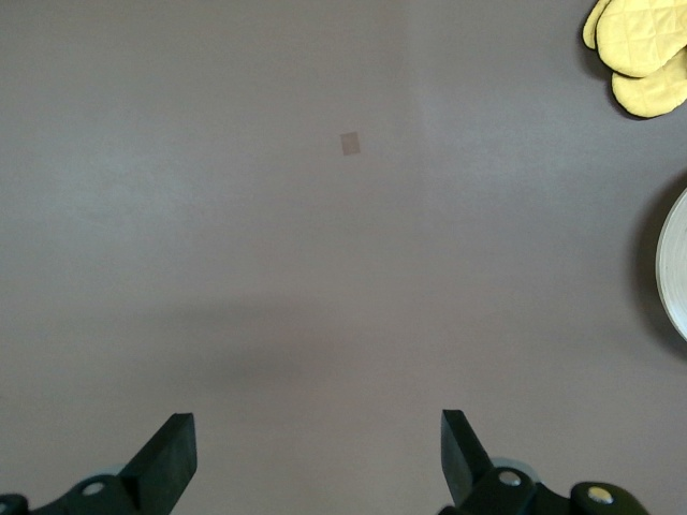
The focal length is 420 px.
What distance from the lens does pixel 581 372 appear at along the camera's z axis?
1.915 ft

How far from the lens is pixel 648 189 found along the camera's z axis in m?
0.553

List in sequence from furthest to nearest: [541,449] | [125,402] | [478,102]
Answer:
[125,402] > [541,449] > [478,102]

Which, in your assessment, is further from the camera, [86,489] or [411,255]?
[411,255]

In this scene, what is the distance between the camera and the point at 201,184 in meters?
0.597

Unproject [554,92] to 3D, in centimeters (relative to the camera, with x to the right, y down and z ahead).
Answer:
(27.7, -22.6, 55.0)

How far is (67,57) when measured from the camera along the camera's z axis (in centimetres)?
59.3

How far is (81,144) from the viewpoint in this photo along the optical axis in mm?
604

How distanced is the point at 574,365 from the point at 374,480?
1.106ft

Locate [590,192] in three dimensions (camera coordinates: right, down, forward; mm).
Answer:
(330, -94, 559)

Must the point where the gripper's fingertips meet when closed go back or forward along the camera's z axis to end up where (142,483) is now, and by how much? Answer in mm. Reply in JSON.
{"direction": "back", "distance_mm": 50}

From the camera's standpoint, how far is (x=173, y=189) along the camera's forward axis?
0.601 meters

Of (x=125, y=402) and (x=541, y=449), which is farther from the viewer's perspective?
(x=125, y=402)

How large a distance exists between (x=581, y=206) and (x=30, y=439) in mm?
902

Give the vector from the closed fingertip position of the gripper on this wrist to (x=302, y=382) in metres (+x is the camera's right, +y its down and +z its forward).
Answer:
(-0.056, 0.116, 0.451)

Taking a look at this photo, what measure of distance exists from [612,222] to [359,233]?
0.345m

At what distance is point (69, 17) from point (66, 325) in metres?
0.449

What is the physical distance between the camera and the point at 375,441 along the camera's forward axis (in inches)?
24.24

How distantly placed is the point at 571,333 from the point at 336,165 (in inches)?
15.91

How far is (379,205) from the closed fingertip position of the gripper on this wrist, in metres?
0.443

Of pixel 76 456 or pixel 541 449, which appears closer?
pixel 541 449

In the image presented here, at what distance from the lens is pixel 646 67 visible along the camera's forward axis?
1.680 feet

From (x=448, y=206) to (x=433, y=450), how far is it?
0.356 meters

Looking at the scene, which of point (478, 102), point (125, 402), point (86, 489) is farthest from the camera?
point (125, 402)

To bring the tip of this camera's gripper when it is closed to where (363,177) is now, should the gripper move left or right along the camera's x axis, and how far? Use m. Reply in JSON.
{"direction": "right", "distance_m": 0.033}

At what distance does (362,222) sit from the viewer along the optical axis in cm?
58.5

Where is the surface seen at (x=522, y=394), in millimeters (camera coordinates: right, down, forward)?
(251, 189, 593)
